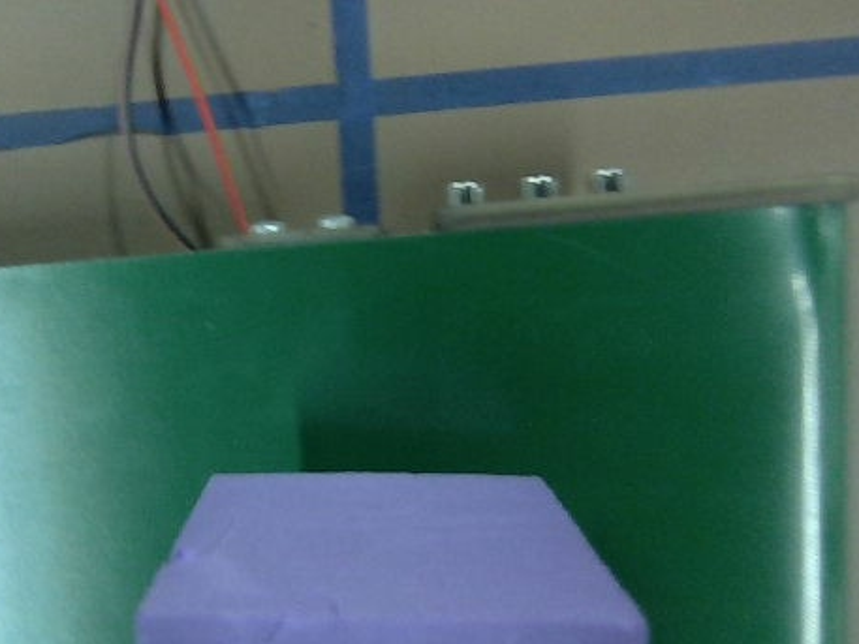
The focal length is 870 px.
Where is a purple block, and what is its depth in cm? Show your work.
Location: (341, 628)
Opposite edges: (138, 626), (645, 626)
Size in the image = 645 - 138 = 507 px
True size ~ 6.8 cm
Distance from the camera = focal length * true size / size in the image = 870 * 6.8 / 507 = 11.7 cm
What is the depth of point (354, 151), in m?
0.24
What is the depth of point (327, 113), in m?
0.24
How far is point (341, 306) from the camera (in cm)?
17.5
